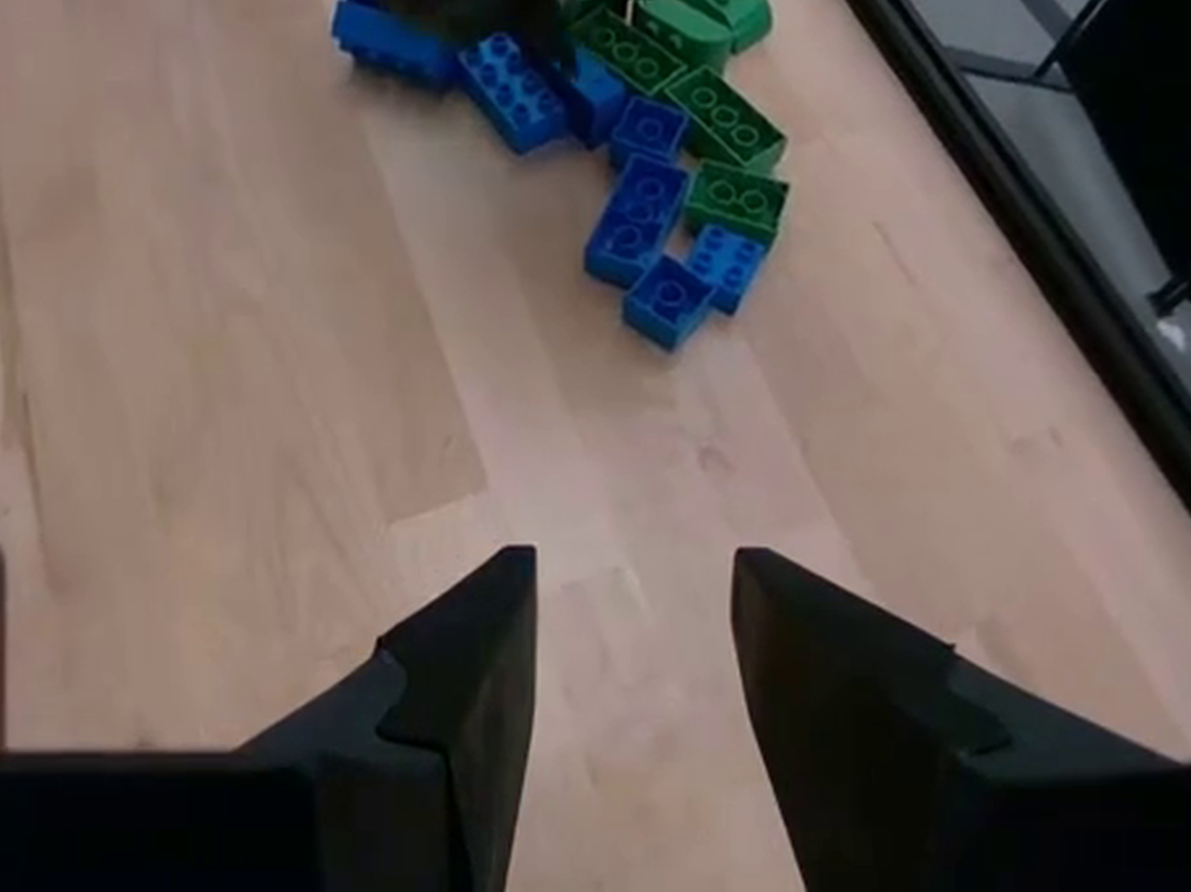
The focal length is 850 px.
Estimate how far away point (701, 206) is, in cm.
42.2
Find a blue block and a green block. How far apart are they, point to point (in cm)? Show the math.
Blue block: at (504, 86), depth ≈ 44.2 cm
Green block: at (735, 138), depth ≈ 43.1 cm
Difference across the image ≈ 12.3 cm
Depth difference = 44.2 - 43.1 = 1.1 cm
Straight-line distance = √(difference across the image² + depth difference²) = √(12.3² + 1.1²) = 12.3 cm
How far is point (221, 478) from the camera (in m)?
0.372
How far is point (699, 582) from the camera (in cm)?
36.4
